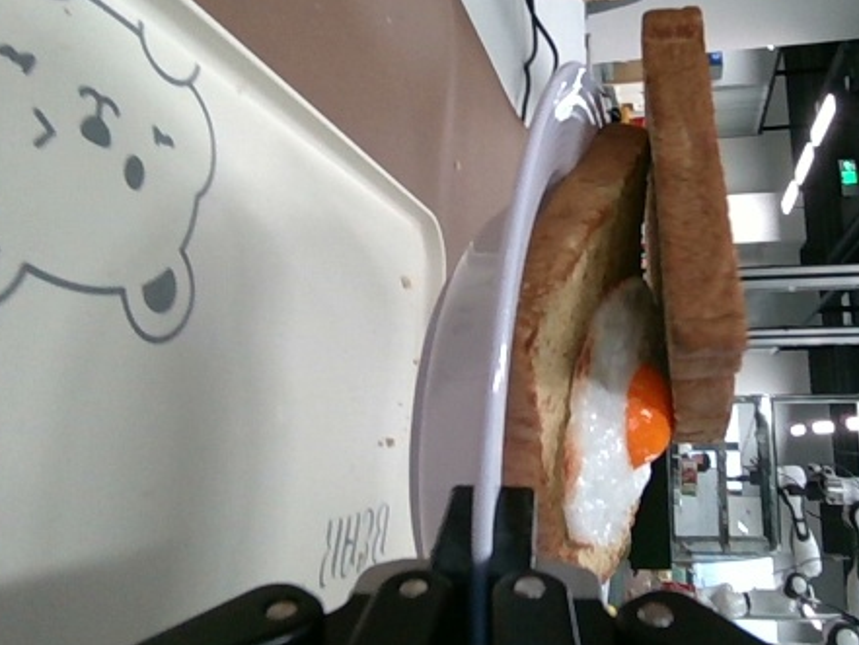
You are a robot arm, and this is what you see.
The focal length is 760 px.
the egg slice major axis length ... 7.2 centimeters
greater camera distance (the egg slice, the plate @ column 174, row 291) ... The plate
